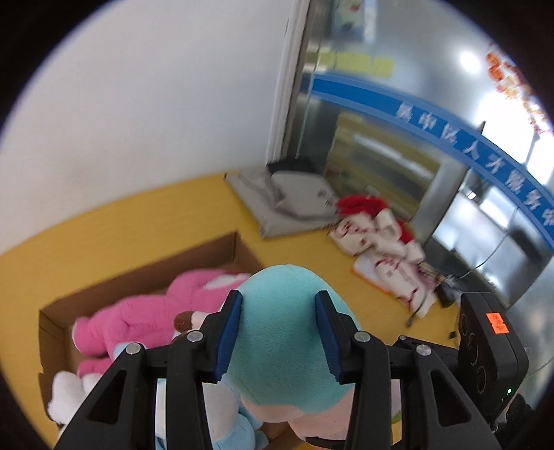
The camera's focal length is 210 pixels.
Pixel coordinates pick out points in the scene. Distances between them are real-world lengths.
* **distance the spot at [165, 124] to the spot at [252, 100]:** 12.2 inches.
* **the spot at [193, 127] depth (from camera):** 22.9 inches.
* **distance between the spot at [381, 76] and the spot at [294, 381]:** 29.1 inches.
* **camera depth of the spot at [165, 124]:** 20.4 inches.
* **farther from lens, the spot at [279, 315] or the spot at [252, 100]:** The spot at [252, 100].
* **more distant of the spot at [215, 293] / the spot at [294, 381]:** The spot at [215, 293].
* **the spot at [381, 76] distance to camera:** 17.7 inches.
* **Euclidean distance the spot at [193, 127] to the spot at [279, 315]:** 26.7 inches.
